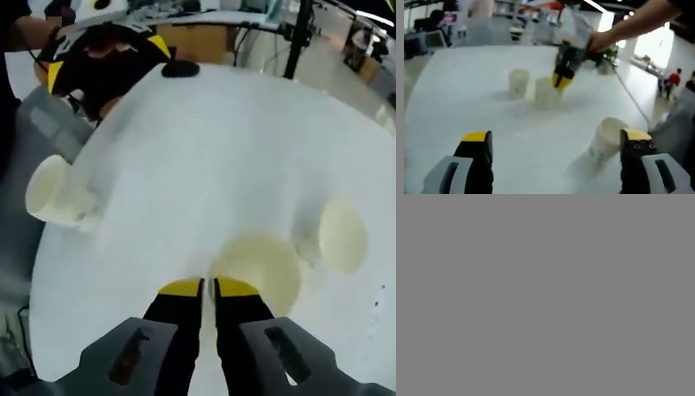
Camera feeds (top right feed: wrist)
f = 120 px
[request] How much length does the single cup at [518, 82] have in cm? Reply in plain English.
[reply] About 9.5 cm, I think.
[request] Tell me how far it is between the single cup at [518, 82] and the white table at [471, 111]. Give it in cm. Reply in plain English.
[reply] About 17.2 cm.
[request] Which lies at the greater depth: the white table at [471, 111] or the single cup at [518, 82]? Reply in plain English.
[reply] The single cup is more distant.
